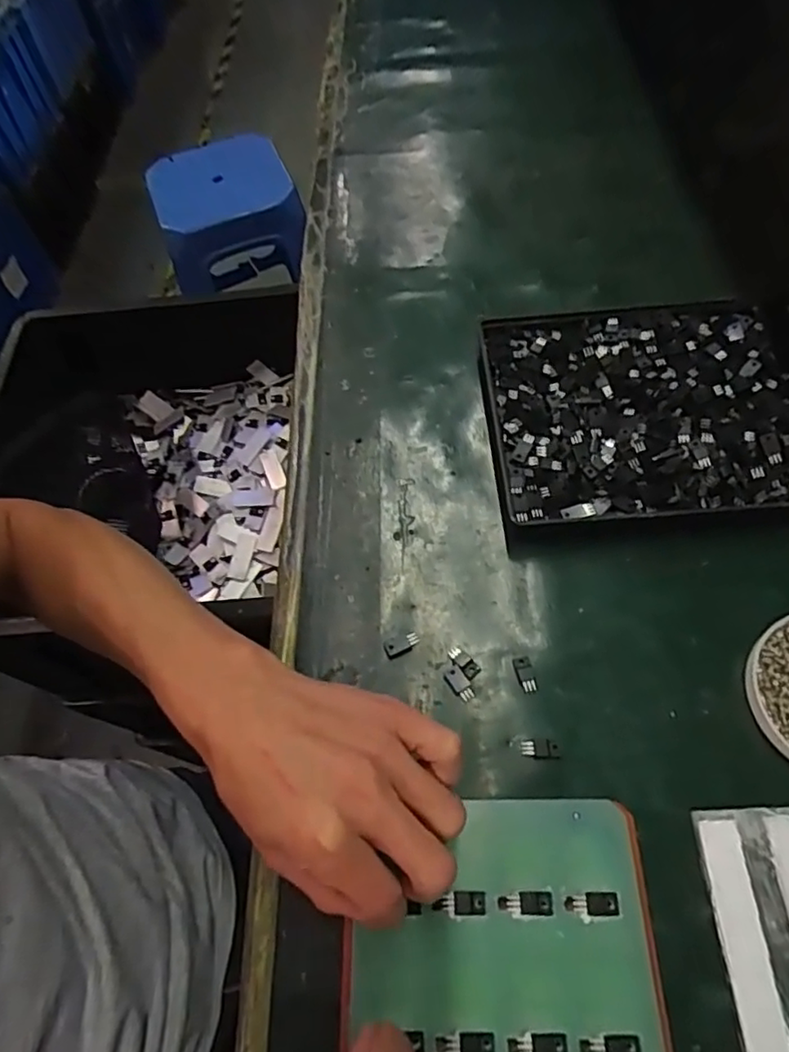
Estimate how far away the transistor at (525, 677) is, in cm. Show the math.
Edges: (519, 657), (531, 693)
Real size ≈ 2.4 cm
Apparent size = sqrt((531 - 519)^2 + (693 - 657)^2) = 38 px
Focal length ≈ 630 px
Depth = focal length * real size / apparent size = 630 * 2.4 / 38 = 39.8 cm
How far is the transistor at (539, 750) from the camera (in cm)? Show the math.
Edges: (519, 749), (558, 749)
Real size ≈ 2.3 cm
Apparent size = 558 - 519 = 39 px
Depth = focal length * real size / apparent size = 630 * 2.3 / 39 = 37.2 cm
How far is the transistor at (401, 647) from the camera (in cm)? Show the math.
Edges: (384, 652), (418, 636)
Real size ≈ 2.4 cm
Apparent size = sqrt((418 - 384)^2 + (652 - 636)^2) = 38 px
Depth = focal length * real size / apparent size = 630 * 2.4 / 38 = 39.8 cm
